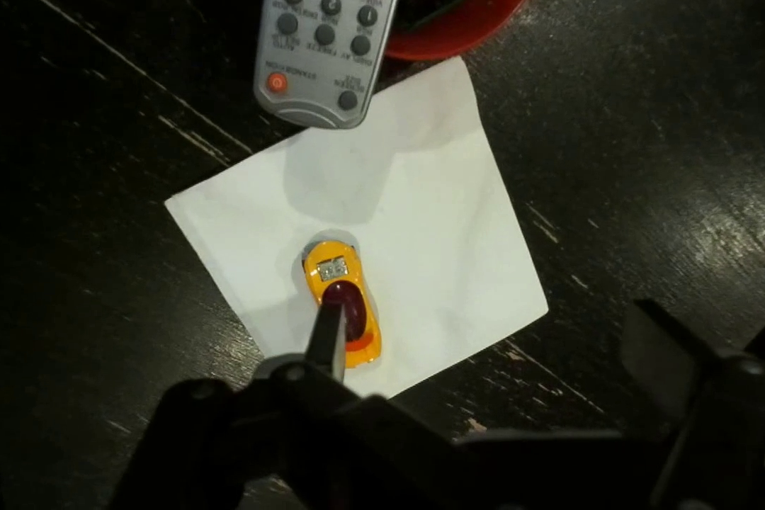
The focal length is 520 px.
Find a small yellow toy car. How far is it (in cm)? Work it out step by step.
Position in the image: (331, 266)
Edges: (324, 241), (360, 364)
Size in the image = sqrt((360 - 324)**2 + (364 - 241)**2) = 128 px
Actual size ~ 7.2 cm
Distance from the camera = focal length * actual size / size in the image = 520 * 7.2 / 128 = 29.2 cm
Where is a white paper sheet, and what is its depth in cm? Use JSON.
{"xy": [388, 185], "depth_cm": 28.2}
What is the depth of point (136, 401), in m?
0.288
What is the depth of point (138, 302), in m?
0.272
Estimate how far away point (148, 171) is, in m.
0.255
